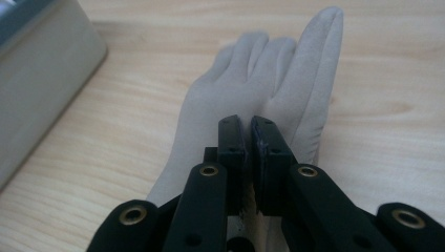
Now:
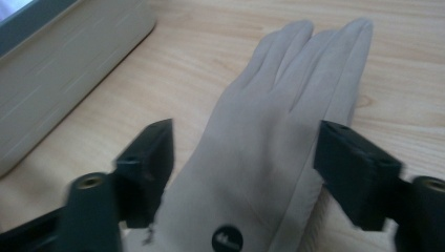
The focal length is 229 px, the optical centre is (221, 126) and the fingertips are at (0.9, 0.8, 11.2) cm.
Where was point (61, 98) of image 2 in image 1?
[11, 149]
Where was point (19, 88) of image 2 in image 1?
out of view
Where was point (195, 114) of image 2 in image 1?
[167, 141]
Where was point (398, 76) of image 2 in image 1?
[350, 72]
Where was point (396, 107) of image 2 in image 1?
[354, 102]
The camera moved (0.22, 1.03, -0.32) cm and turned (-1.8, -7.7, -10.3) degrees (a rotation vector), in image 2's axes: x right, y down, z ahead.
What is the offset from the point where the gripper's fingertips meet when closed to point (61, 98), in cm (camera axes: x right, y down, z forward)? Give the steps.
In image 1: (11, 149)
Lens distortion: small, but the point shifts too little to triangulate reliably
Depth by eye ≈ 21.0 cm
Right of the camera ≈ -14.9 cm
Down from the camera ≈ -2.6 cm
From the fingertips = (right, down, depth) - fingertips = (-14.9, -2.6, 21.0) - (0.9, 0.8, 11.2) = (-15.8, -3.4, 9.8) cm
Is that point where the fingertips would close? no
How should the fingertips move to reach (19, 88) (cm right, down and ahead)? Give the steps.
In image 1: out of view, so can't triangulate
Depth by eye ≈ 17.9 cm
Right of the camera ≈ -16.0 cm
Down from the camera ≈ -3.0 cm
From the fingertips = (right, down, depth) - fingertips = (-16.0, -3.0, 17.9) - (0.9, 0.8, 11.2) = (-16.9, -3.8, 6.7) cm
Is that point where the fingertips would close? no
